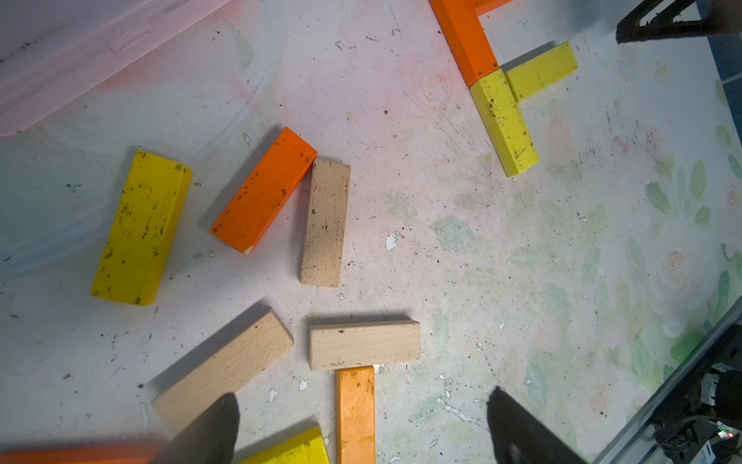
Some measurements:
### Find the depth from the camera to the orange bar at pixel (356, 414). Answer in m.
Around 0.200 metres

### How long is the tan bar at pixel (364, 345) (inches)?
Around 3.5 inches

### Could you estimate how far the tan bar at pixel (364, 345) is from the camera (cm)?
Around 20.1 centimetres

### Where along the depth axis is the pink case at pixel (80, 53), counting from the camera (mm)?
Around 148 millimetres

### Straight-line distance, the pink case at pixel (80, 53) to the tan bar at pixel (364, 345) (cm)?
Around 24.4 centimetres

